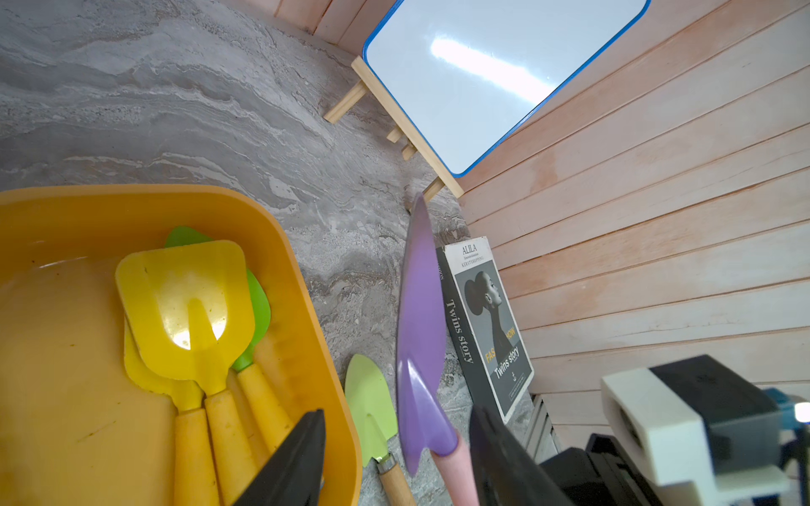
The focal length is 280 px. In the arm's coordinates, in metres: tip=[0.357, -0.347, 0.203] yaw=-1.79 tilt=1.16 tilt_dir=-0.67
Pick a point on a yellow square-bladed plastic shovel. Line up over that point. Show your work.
Yellow square-bladed plastic shovel: pixel (184, 292)
Where the gripper would land: (230, 422)
Gap right in the image ≈ -0.051 m
Gap up in the image ≈ 0.074 m
Image right, in the arm's axes = (cos(yaw), sin(yaw)) = (cos(-1.79), sin(-1.79)) = (-0.217, -0.976)
Image up, in the arm's axes = (-sin(yaw), cos(yaw)) = (0.976, -0.217)
Move = gap right × image right + gap up × image up = -0.051 × (-0.217, -0.976) + 0.074 × (0.976, -0.217) = (0.083, 0.034) m
Goal = tip + move = (0.357, -0.347) + (0.083, 0.034) = (0.440, -0.313) m
Length of the move = √(0.083² + 0.034²) = 0.090 m
Lined up before moving (within 0.02 m)? 0.090 ≥ 0.02, so no
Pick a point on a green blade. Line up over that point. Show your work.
Green blade: pixel (367, 387)
Where the gripper would land: (230, 422)
Gap right in the image ≈ 0.136 m
Gap up in the image ≈ 0.032 m
Image right, in the arm's axes = (cos(yaw), sin(yaw)) = (cos(-1.79), sin(-1.79)) = (-0.217, -0.976)
Image up, in the arm's axes = (-sin(yaw), cos(yaw)) = (0.976, -0.217)
Move = gap right × image right + gap up × image up = 0.136 × (-0.217, -0.976) + 0.032 × (0.976, -0.217) = (0.002, -0.140) m
Goal = tip + move = (0.357, -0.347) + (0.002, -0.140) = (0.359, -0.487) m
Length of the move = √(0.002² + (-0.140)²) = 0.140 m
Lined up before moving (within 0.02 m)? 0.140 ≥ 0.02, so no
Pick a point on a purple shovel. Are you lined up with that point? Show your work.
Purple shovel: pixel (428, 431)
Where the gripper would land: (230, 422)
Gap right in the image ≈ 0.030 m
Gap up in the image ≈ -0.003 m
Image right, in the arm's axes = (cos(yaw), sin(yaw)) = (cos(-1.79), sin(-1.79)) = (-0.217, -0.976)
Image up, in the arm's axes = (-sin(yaw), cos(yaw)) = (0.976, -0.217)
Move = gap right × image right + gap up × image up = 0.030 × (-0.217, -0.976) + (-0.003) × (0.976, -0.217) = (-0.009, -0.029) m
Goal = tip + move = (0.357, -0.347) + (-0.009, -0.029) = (0.348, -0.376) m
Length of the move = √((-0.009)² + (-0.029)²) = 0.030 m
Lined up (within 0.02 m)? 0.030 ≥ 0.02, so no
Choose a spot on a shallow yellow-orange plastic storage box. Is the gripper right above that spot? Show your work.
Shallow yellow-orange plastic storage box: pixel (85, 429)
Where the gripper would land: (230, 422)
Gap right in the image ≈ -0.071 m
Gap up in the image ≈ -0.004 m
Image right, in the arm's axes = (cos(yaw), sin(yaw)) = (cos(-1.79), sin(-1.79)) = (-0.217, -0.976)
Image up, in the arm's axes = (-sin(yaw), cos(yaw)) = (0.976, -0.217)
Move = gap right × image right + gap up × image up = -0.071 × (-0.217, -0.976) + (-0.004) × (0.976, -0.217) = (0.012, 0.070) m
Goal = tip + move = (0.357, -0.347) + (0.012, 0.070) = (0.369, -0.277) m
Length of the move = √(0.012² + 0.070²) = 0.071 m
Lined up (within 0.02 m)? 0.071 ≥ 0.02, so no
